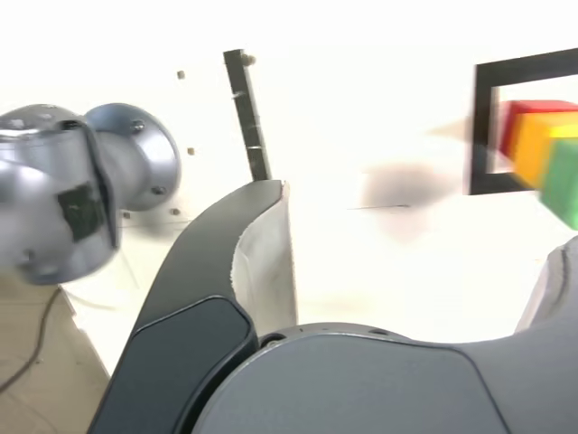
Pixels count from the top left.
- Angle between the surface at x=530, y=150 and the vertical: 2°
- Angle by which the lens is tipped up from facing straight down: 28°
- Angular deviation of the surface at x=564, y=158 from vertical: 3°
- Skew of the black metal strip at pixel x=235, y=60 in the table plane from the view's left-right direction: 80°
